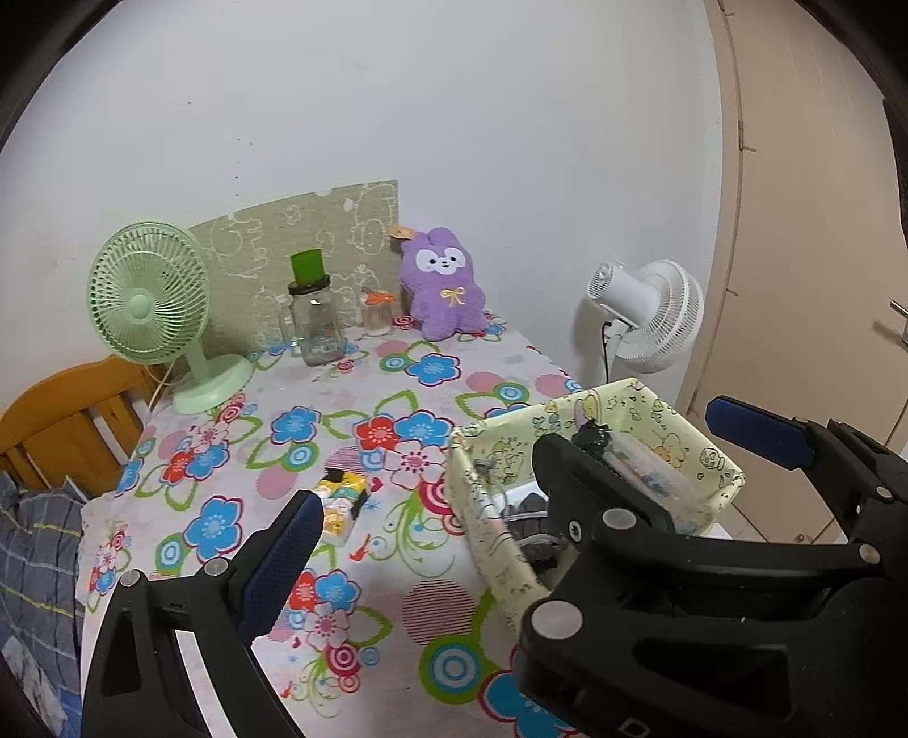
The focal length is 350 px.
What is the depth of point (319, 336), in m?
0.520
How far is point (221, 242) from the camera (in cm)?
48.6
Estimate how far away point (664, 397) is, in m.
1.211
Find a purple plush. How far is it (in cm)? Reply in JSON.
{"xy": [436, 270], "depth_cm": 57.6}
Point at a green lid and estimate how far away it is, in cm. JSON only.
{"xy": [307, 265], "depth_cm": 47.0}
